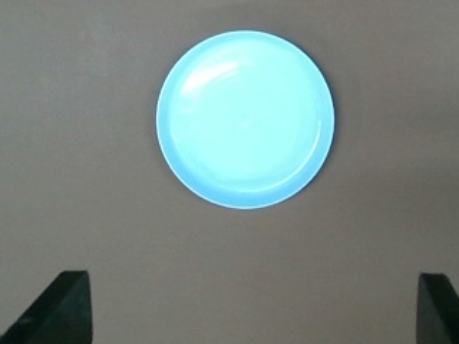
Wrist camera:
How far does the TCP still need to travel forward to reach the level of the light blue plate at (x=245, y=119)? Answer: 0.428 m.
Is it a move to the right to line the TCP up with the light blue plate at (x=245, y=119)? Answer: No.
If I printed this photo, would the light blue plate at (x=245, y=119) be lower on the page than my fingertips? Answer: No.
